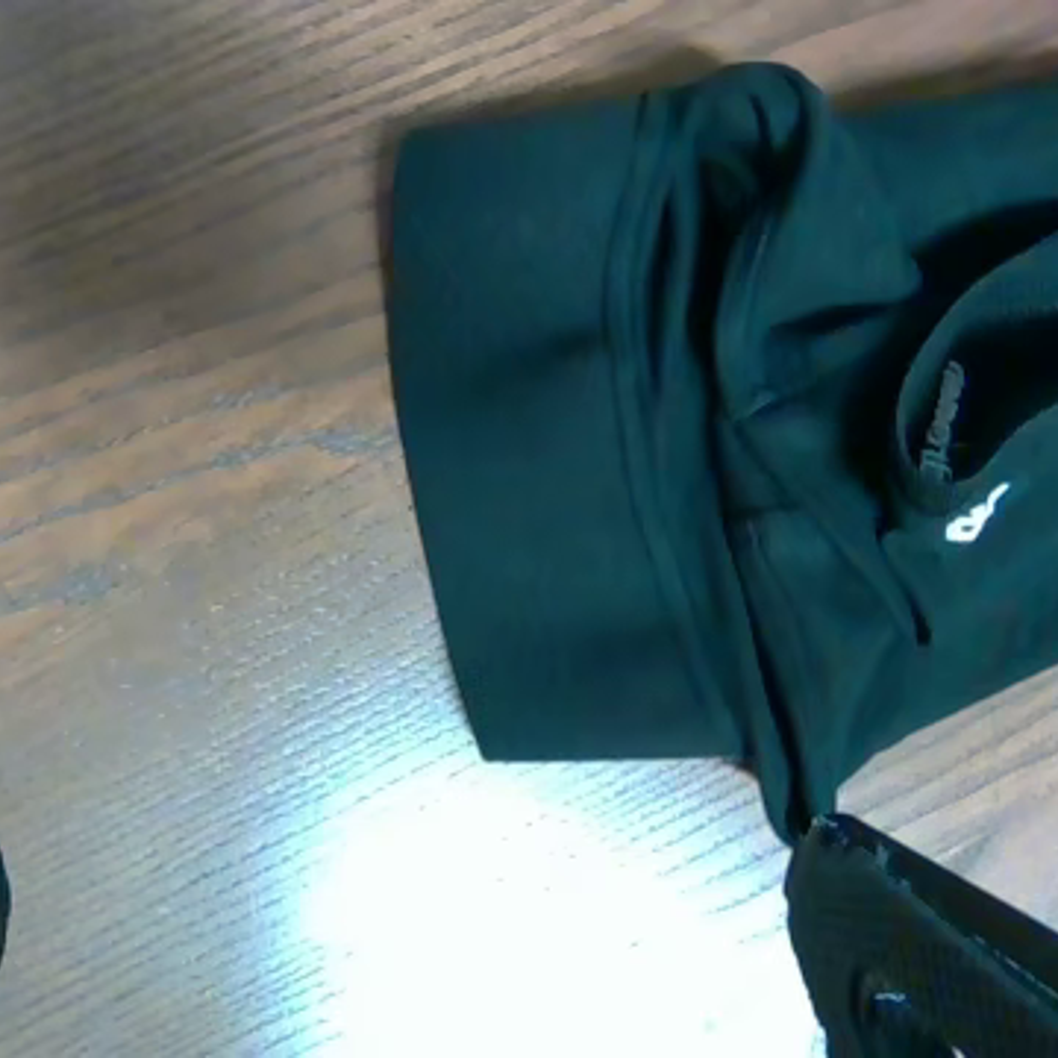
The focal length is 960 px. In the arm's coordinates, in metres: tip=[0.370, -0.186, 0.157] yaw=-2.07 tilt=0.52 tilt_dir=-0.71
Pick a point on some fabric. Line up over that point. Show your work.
Fabric: pixel (868, 377)
Spot straight below the gripper: (324, 683)
Gap right in the image ≈ 0.139 m
Gap up in the image ≈ 0.083 m
Image right, in the arm's axes = (cos(yaw), sin(yaw)) = (cos(-2.07), sin(-2.07)) = (-0.479, -0.878)
Image up, in the arm's axes = (-sin(yaw), cos(yaw)) = (0.878, -0.479)
Move = gap right · image right + gap up · image up = 0.139 · (-0.479, -0.878) + 0.083 · (0.878, -0.479) = (0.006, -0.162) m
Target = tip + move = (0.370, -0.186) + (0.006, -0.162) = (0.376, -0.348) m
Length of the move = √(0.006² + (-0.162)²) = 0.162 m
Already lined up (within 0.02 m)? 0.162 ≥ 0.02, so no
